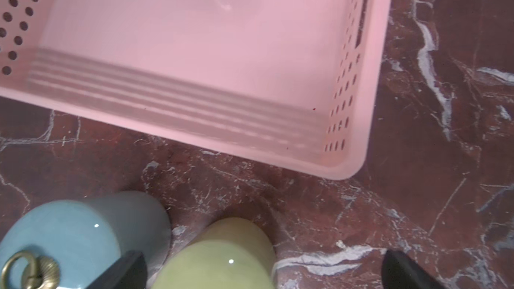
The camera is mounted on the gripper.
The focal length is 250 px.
(1) How should the TCP move, along its own three axes, to reach the yellow canister seen at (213,286)?
Solution: 2.8 cm left; 5.4 cm down; 2.5 cm forward
